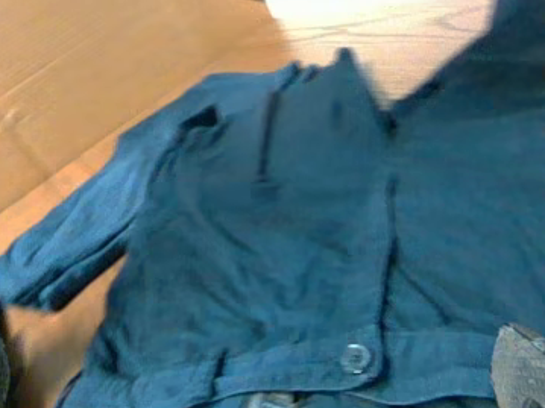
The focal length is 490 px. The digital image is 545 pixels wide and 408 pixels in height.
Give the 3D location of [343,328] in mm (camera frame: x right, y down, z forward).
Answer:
(41, 72, 290)

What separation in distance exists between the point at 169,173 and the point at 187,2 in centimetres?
56.3

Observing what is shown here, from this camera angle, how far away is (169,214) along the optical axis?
1.639 feet

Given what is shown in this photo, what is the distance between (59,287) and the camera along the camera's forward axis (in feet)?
1.648

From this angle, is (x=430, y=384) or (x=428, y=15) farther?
(x=428, y=15)

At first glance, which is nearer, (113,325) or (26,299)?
(113,325)

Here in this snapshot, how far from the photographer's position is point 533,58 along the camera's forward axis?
0.402 meters

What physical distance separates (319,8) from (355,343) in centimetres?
82.4

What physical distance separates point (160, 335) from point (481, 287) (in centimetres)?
23.0

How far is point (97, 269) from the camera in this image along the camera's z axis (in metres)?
0.516

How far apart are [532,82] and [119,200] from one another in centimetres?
47.3

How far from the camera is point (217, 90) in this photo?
80.9 centimetres

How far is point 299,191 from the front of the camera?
43.7cm

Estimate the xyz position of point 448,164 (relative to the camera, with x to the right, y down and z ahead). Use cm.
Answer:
(12.1, -2.8, 34.5)

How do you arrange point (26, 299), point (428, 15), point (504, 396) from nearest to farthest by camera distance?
1. point (504, 396)
2. point (26, 299)
3. point (428, 15)

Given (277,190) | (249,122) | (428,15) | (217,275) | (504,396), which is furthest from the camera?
(428,15)

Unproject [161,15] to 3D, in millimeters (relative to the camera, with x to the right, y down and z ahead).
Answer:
(-221, -375, 955)

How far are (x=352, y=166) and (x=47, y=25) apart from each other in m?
0.692

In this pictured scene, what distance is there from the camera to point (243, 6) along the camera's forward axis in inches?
41.43

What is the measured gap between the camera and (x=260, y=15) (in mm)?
1080

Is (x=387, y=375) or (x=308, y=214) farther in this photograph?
(x=308, y=214)

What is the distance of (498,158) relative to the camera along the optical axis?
0.324m

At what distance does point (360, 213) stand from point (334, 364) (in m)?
0.131
